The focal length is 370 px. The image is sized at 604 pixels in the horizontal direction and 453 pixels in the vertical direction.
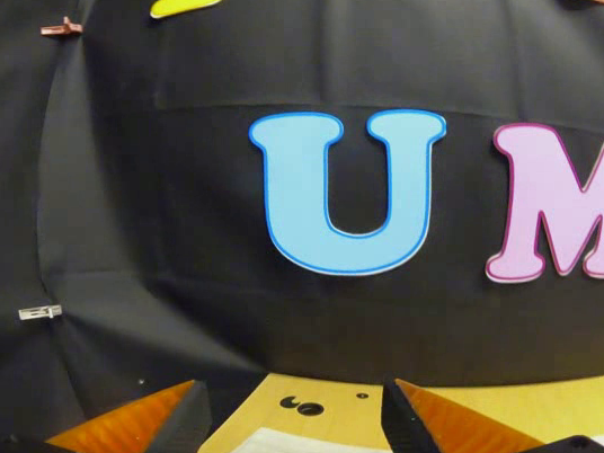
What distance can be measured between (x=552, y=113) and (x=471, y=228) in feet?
0.881

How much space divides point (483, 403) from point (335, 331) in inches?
14.87

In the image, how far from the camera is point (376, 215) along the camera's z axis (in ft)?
1.864

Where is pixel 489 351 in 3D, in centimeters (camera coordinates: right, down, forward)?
(36.3, 27.4, 59.2)

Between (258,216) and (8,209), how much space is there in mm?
511

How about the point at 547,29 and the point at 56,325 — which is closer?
the point at 547,29

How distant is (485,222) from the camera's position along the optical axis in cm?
53.7

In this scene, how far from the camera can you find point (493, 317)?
57.2cm

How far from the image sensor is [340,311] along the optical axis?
25.24 inches

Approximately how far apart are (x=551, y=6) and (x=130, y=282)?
1.050 metres

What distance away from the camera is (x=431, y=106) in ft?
1.658

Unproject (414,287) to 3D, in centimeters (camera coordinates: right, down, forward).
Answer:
(19.4, 12.1, 59.5)

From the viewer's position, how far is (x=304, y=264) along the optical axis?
2.017 feet

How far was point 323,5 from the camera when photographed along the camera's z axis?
0.497m

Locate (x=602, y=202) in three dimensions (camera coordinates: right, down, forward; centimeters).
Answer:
(53.1, -4.7, 47.3)

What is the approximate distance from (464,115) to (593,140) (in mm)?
257

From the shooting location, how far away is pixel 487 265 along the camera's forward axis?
549mm

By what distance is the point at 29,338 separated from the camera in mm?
560

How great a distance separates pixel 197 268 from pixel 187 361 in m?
0.259
